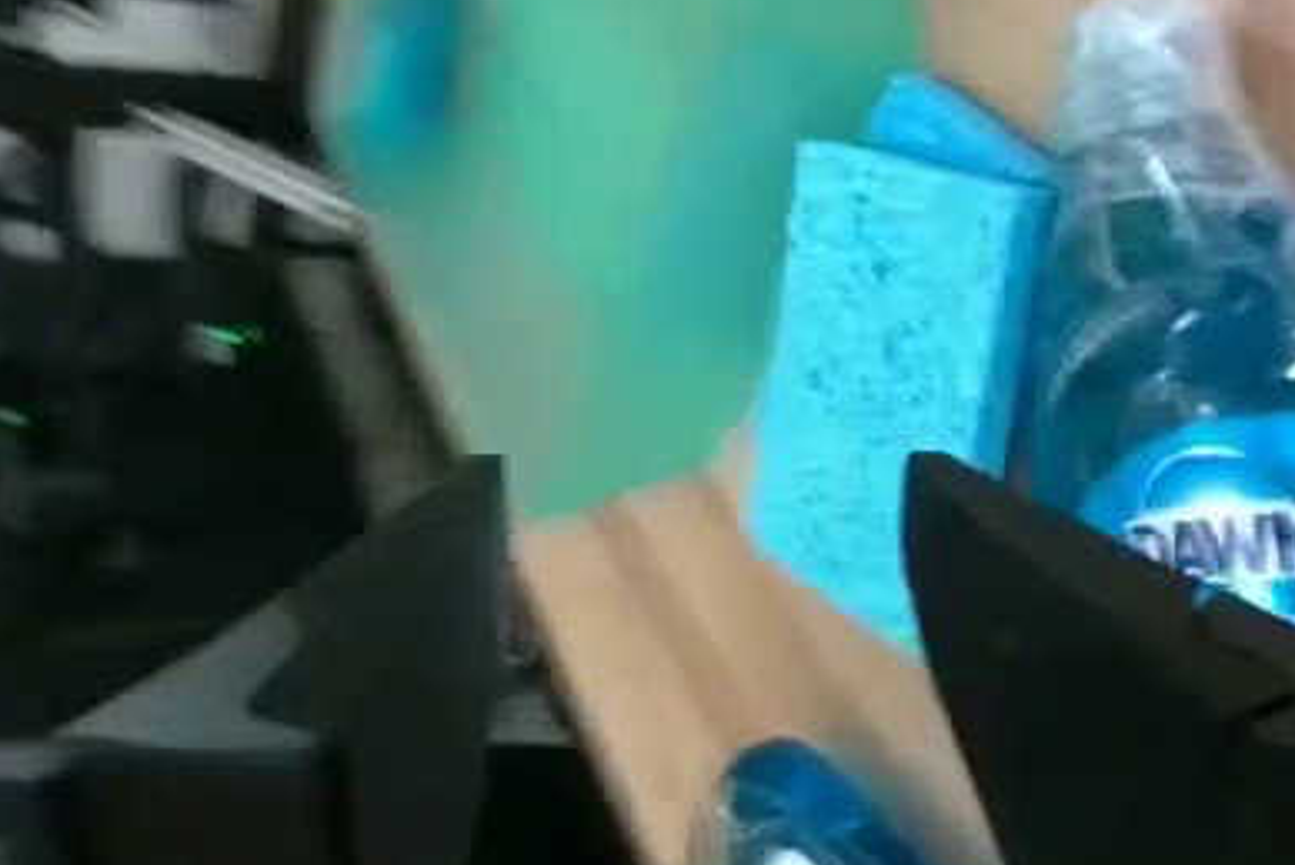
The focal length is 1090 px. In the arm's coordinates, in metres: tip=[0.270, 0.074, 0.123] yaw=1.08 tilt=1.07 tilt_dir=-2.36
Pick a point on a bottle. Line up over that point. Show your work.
Bottle: pixel (1249, 439)
Going straight down, the gripper lands at: (1276, 418)
Gap right in the image ~ -0.003 m
Gap up in the image ~ -0.003 m
Image right, in the arm's axes = (cos(yaw), sin(yaw)) = (cos(1.08), sin(1.08)) = (0.471, 0.882)
Image up, in the arm's axes = (-sin(yaw), cos(yaw)) = (-0.882, 0.471)
Move = gap right * image right + gap up * image up = -0.003 * (0.471, 0.882) + (-0.003) * (-0.882, 0.471) = (0.001, -0.004) m
Target = tip + move = (0.270, 0.074) + (0.001, -0.004) = (0.271, 0.070) m
Length of the move = sqrt(0.001**2 + (-0.004)**2) = 0.004 m
Lined up to begin with (within 0.02 m)? 0.004 < 0.02, so yes
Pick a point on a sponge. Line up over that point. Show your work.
Sponge: pixel (892, 369)
Going straight down, the gripper lands at: (1276, 418)
Gap right in the image ~ -0.079 m
Gap up in the image ~ -0.003 m
Image right, in the arm's axes = (cos(yaw), sin(yaw)) = (cos(1.08), sin(1.08)) = (0.471, 0.882)
Image up, in the arm's axes = (-sin(yaw), cos(yaw)) = (-0.882, 0.471)
Move = gap right * image right + gap up * image up = -0.079 * (0.471, 0.882) + (-0.003) * (-0.882, 0.471) = (-0.035, -0.071) m
Target = tip + move = (0.270, 0.074) + (-0.035, -0.071) = (0.235, 0.003) m
Length of the move = sqrt((-0.035)**2 + (-0.071)**2) = 0.079 m
Lined up to begin with (within 0.02 m)? 0.079 >= 0.02, so no
